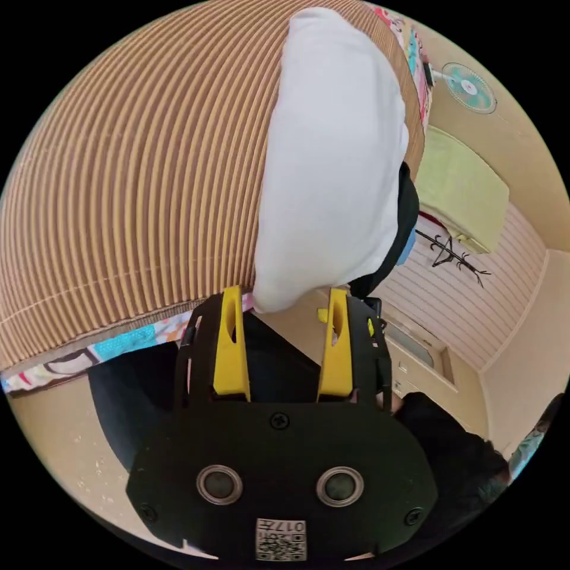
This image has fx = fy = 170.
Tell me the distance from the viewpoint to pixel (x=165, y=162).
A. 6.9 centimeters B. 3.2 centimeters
A.

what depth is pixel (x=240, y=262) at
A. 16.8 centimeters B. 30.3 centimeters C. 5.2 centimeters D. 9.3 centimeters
A.

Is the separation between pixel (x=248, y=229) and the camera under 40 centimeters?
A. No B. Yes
B.

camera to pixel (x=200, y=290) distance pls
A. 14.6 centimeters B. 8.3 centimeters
A.

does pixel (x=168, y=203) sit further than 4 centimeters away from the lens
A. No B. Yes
B.

